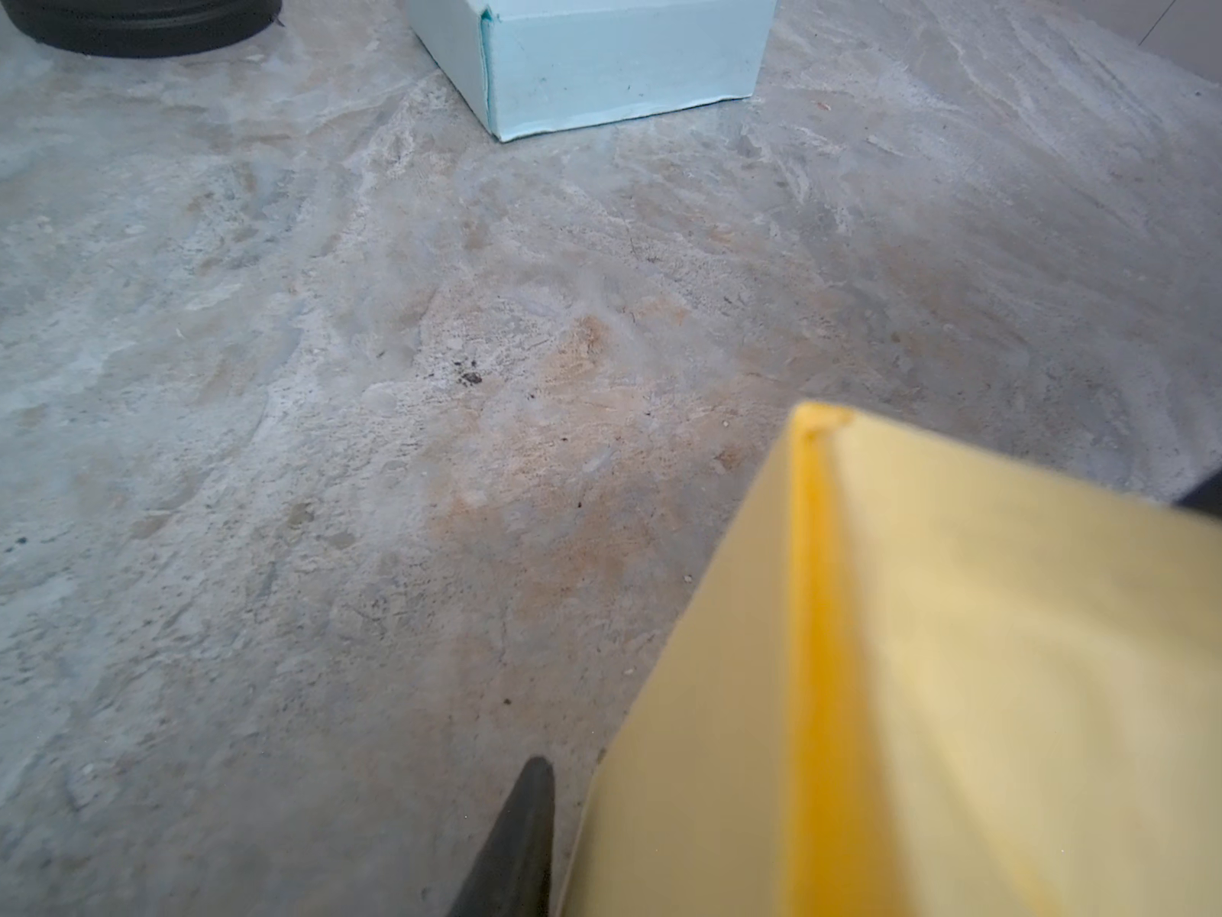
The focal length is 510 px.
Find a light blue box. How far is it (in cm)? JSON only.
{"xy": [548, 65], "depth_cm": 21.8}
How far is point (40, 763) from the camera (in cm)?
10.3
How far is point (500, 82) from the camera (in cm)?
21.4
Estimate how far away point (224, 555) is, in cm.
12.8
